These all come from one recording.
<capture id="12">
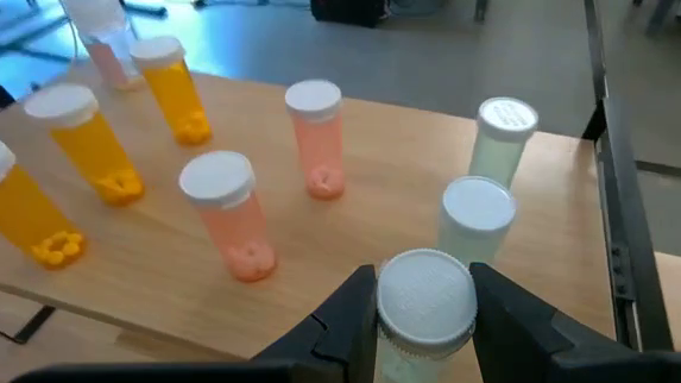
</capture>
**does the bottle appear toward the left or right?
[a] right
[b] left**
b

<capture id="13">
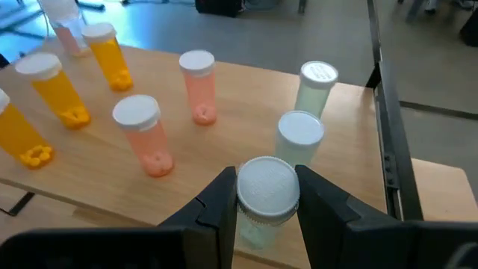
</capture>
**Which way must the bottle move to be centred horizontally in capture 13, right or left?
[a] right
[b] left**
a

